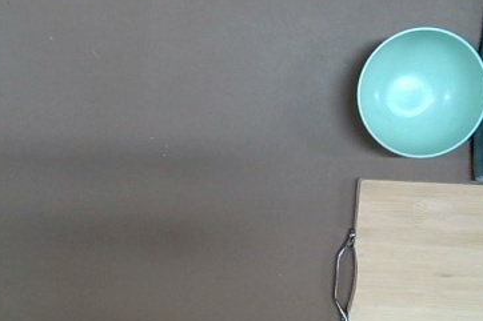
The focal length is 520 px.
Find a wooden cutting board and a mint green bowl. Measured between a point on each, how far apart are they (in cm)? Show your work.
Wooden cutting board: pixel (458, 297), depth ≈ 59.1 cm
Mint green bowl: pixel (423, 92), depth ≈ 56.8 cm
Difference in the image plane ≈ 23.9 cm
Depth difference = 59.1 - 56.8 = 2.3 cm
Distance = √(difference in the image plane² + depth difference²) = √(23.9² + 2.3²) = 24.0 cm
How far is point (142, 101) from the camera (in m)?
0.595
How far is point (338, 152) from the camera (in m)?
0.591
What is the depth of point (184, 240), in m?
0.612
